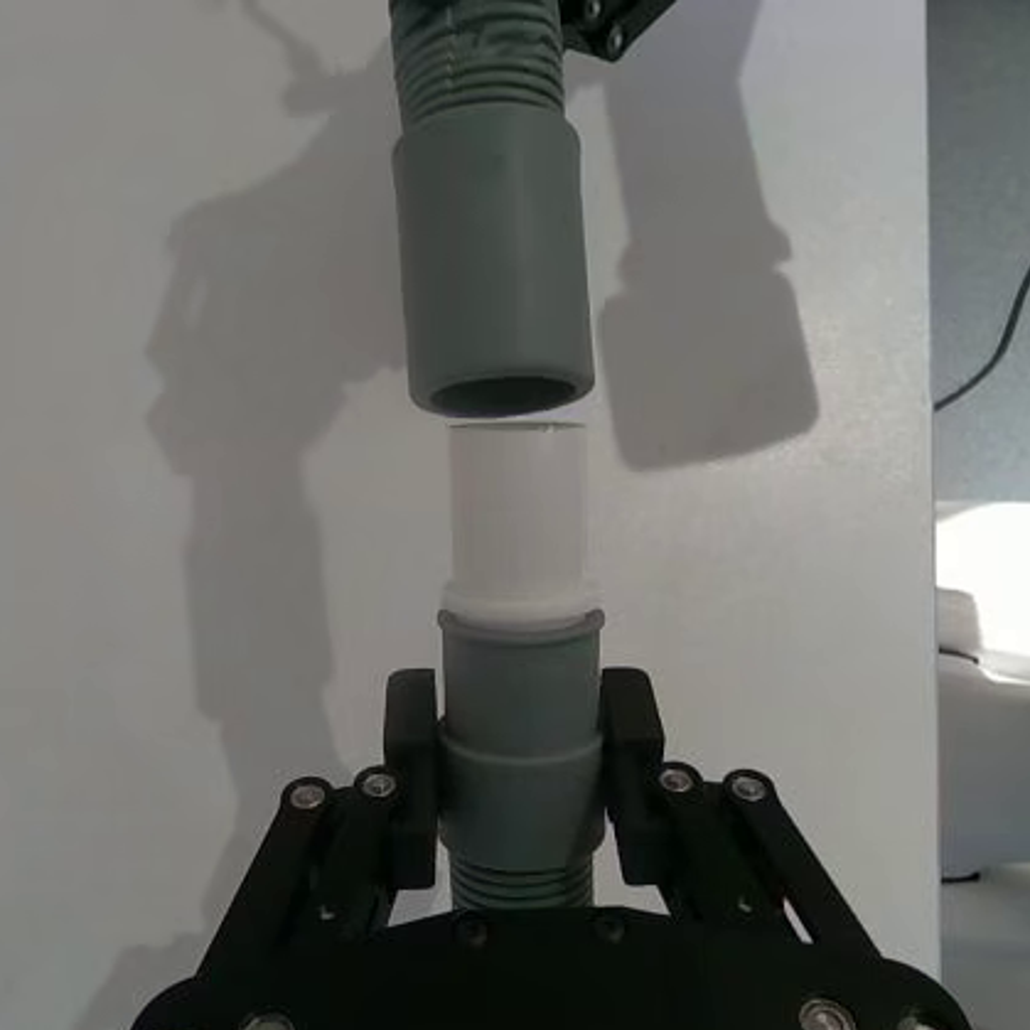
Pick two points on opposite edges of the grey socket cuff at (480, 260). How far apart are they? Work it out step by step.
Actual size: about 3.0 cm
Edges: (402, 266), (584, 253)
Size in pixels = sqrt((584 - 402)^2 + (266 - 253)^2) = 182 px
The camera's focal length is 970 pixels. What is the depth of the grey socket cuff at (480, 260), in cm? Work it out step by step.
Distance from the camera = focal length * actual size / size in pixels = 970 * 3.0 / 182 = 16.0 cm
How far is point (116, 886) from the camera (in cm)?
20.7
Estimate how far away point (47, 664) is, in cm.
21.5
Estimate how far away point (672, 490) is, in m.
0.26
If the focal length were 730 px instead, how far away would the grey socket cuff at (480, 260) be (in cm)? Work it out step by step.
Distance from the camera = focal length * actual size / size in pixels = 730 * 3.0 / 182 = 12.0 cm
